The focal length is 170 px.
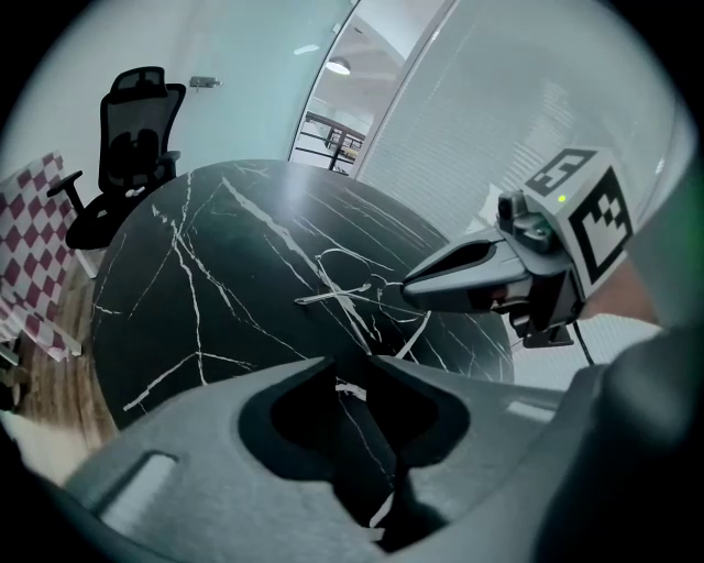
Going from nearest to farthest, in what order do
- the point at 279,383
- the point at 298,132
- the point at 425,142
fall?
the point at 279,383 → the point at 425,142 → the point at 298,132

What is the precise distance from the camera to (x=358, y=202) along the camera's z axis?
16.32 inches

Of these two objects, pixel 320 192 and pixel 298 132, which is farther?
pixel 298 132

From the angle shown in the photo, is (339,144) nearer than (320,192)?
No

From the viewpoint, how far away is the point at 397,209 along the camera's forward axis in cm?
53.5

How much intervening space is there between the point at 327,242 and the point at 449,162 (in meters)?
0.648

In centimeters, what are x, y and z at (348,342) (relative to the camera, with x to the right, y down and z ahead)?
(-0.2, 6.1, 14.7)

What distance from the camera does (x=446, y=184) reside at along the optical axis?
0.558 metres

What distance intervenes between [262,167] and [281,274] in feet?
1.195

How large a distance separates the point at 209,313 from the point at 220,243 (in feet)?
0.292

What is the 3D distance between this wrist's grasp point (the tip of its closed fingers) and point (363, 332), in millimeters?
51

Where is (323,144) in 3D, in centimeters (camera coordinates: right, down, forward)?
(-31.3, -158.1, 167.4)

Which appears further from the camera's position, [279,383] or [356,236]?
[356,236]

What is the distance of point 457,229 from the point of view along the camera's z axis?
1.887 ft

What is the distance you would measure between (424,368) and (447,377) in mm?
14

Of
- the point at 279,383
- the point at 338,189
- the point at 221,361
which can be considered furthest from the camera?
the point at 338,189

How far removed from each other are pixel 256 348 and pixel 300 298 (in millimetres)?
61

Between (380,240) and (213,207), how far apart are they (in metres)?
0.284

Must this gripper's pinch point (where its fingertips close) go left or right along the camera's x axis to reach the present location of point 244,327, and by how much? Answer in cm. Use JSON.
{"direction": "left", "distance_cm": 9.2}

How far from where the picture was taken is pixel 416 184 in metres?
0.641

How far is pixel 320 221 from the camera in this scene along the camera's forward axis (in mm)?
272

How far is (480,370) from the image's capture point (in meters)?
0.184

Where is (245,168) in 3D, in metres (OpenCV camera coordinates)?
(-0.247, -0.256, 0.316)

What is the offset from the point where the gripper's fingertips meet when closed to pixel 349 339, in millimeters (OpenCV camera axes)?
(-9, 5, 39)

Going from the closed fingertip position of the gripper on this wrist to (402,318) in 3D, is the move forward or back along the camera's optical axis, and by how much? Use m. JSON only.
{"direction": "forward", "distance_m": 0.086}

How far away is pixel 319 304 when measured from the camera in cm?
16.3

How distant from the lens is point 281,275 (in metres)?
0.166
